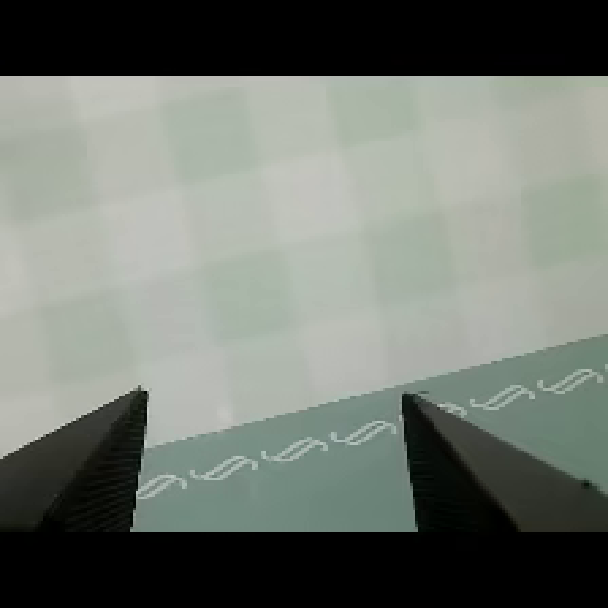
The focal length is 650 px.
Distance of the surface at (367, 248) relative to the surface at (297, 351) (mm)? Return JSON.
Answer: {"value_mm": 59}
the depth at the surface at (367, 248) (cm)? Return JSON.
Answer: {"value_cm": 31.0}
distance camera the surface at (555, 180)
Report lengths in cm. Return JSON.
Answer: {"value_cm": 31.3}
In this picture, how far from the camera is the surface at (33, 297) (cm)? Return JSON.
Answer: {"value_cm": 30.4}
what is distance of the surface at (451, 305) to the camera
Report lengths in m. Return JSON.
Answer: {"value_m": 0.313}
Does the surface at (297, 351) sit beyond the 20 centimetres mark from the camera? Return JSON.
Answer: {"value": true}
